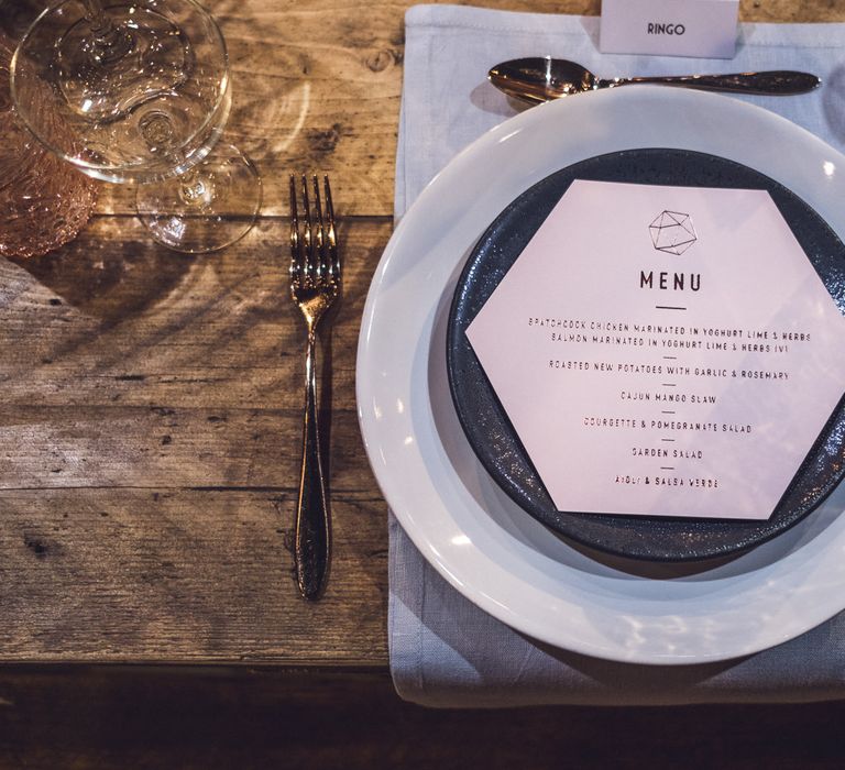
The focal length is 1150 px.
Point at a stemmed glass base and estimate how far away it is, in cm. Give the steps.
Location: (202, 202)
Edge pixels: (146, 228), (259, 177)
Apparent size = √((259 − 146)² + (228 − 177)²) = 124 px
Real size ≈ 6.1 cm
Depth = focal length × real size ÷ apparent size = 1150 × 6.1 ÷ 124 = 56.6 cm
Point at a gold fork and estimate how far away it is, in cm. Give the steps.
Location: (314, 309)
Edge pixels: (310, 596), (314, 177)
Apparent size = √((314 − 310)² + (596 − 177)²) = 419 px
Real size ≈ 19.7 cm
Depth = focal length × real size ÷ apparent size = 1150 × 19.7 ÷ 419 = 54.1 cm
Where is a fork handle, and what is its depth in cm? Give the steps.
Location: (311, 494)
Edge pixels: (309, 329), (311, 600)
Apparent size = √((311 − 309)² + (600 − 329)²) = 271 px
Real size ≈ 12.6 cm
Depth = focal length × real size ÷ apparent size = 1150 × 12.6 ÷ 271 = 53.5 cm
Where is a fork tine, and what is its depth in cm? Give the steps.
Location: (295, 237)
Edge pixels: (293, 174), (297, 281)
Apparent size = √((297 − 293)² + (281 − 174)²) = 107 px
Real size ≈ 5.2 cm
Depth = focal length × real size ÷ apparent size = 1150 × 5.2 ÷ 107 = 55.9 cm
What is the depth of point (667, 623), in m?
0.480
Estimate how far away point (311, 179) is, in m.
0.573
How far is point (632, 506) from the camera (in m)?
0.473
